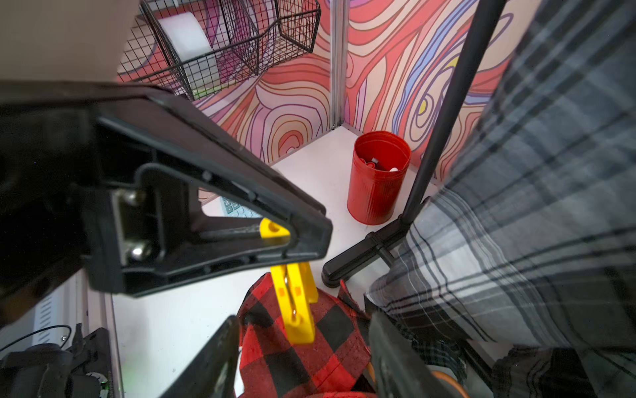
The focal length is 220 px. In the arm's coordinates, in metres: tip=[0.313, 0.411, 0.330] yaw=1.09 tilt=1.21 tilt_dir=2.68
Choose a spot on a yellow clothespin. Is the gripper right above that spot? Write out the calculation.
Yellow clothespin: pixel (294, 285)
Where the gripper would land: (309, 328)
Error right in the image ≈ -0.006 m
Error up in the image ≈ 0.012 m
Image right, in the arm's axes = (cos(yaw), sin(yaw)) = (cos(1.09), sin(1.09)) = (0.462, 0.887)
Image up, in the arm's axes = (-sin(yaw), cos(yaw)) = (-0.887, 0.462)
Move = error right × image right + error up × image up = -0.006 × (0.462, 0.887) + 0.012 × (-0.887, 0.462) = (-0.013, 0.000) m
Target = tip + move = (0.313, 0.411) + (-0.013, 0.000) = (0.300, 0.411) m
Length of the move = √((-0.013)² + 0.000²) = 0.013 m
Lined up (within 0.02 m)? 0.013 < 0.02, so yes
